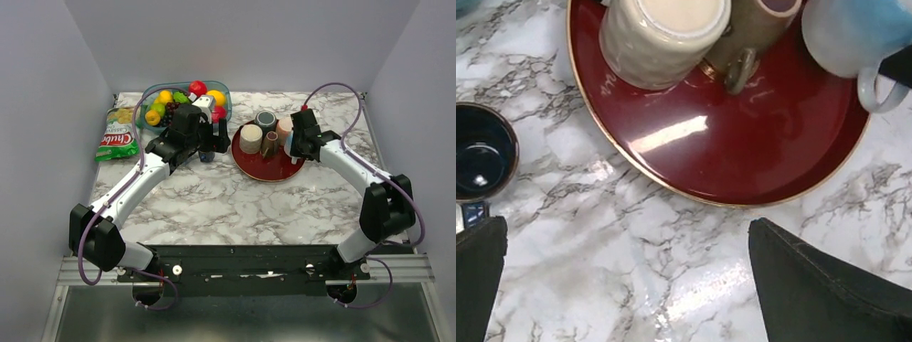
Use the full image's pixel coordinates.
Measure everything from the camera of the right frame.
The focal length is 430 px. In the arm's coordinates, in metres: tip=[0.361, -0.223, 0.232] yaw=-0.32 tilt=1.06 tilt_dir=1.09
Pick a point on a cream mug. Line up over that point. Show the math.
Cream mug: at (663, 8)
Spot straight below the gripper: (567, 239)
Error right in the image ~ 0.053 m
Error up in the image ~ 0.157 m
Image right, in the arm's axes = (cos(yaw), sin(yaw)) = (cos(-0.32), sin(-0.32)) = (0.949, -0.315)
Image up, in the arm's axes = (-sin(yaw), cos(yaw)) = (0.315, 0.949)
Move = error right * image right + error up * image up = 0.053 * (0.949, -0.315) + 0.157 * (0.315, 0.949) = (0.100, 0.132) m
New position = tip + move = (0.361, -0.223) + (0.100, 0.132) = (0.461, -0.091) m
Distance to move = sqrt(0.100**2 + 0.132**2) = 0.166 m
Lined up before moving (within 0.02 m)? 0.166 >= 0.02, so no
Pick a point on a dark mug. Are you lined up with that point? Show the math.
Dark mug: at (464, 152)
Spot straight below the gripper: (567, 239)
Error right in the image ~ -0.079 m
Error up in the image ~ 0.063 m
Image right, in the arm's axes = (cos(yaw), sin(yaw)) = (cos(-0.32), sin(-0.32)) = (0.949, -0.315)
Image up, in the arm's axes = (-sin(yaw), cos(yaw)) = (0.315, 0.949)
Move = error right * image right + error up * image up = -0.079 * (0.949, -0.315) + 0.063 * (0.315, 0.949) = (-0.055, 0.085) m
New position = tip + move = (0.361, -0.223) + (-0.055, 0.085) = (0.306, -0.138) m
Distance to move = sqrt((-0.055)**2 + 0.085**2) = 0.101 m
Lined up (within 0.02 m)? 0.101 >= 0.02, so no
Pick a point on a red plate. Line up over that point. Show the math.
Red plate: at (729, 140)
Spot straight below the gripper: (567, 239)
Error right in the image ~ 0.143 m
Error up in the image ~ 0.089 m
Image right, in the arm's axes = (cos(yaw), sin(yaw)) = (cos(-0.32), sin(-0.32)) = (0.949, -0.315)
Image up, in the arm's axes = (-sin(yaw), cos(yaw)) = (0.315, 0.949)
Move = error right * image right + error up * image up = 0.143 * (0.949, -0.315) + 0.089 * (0.315, 0.949) = (0.164, 0.039) m
New position = tip + move = (0.361, -0.223) + (0.164, 0.039) = (0.525, -0.184) m
Distance to move = sqrt(0.164**2 + 0.039**2) = 0.169 m
Lined up before moving (within 0.02 m)? 0.169 >= 0.02, so no
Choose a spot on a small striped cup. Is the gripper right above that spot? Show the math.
Small striped cup: at (758, 14)
Spot straight below the gripper: (567, 239)
Error right in the image ~ 0.130 m
Error up in the image ~ 0.165 m
Image right, in the arm's axes = (cos(yaw), sin(yaw)) = (cos(-0.32), sin(-0.32)) = (0.949, -0.315)
Image up, in the arm's axes = (-sin(yaw), cos(yaw)) = (0.315, 0.949)
Move = error right * image right + error up * image up = 0.130 * (0.949, -0.315) + 0.165 * (0.315, 0.949) = (0.175, 0.116) m
New position = tip + move = (0.361, -0.223) + (0.175, 0.116) = (0.536, -0.107) m
Distance to move = sqrt(0.175**2 + 0.116**2) = 0.210 m
Lined up (within 0.02 m)? 0.210 >= 0.02, so no
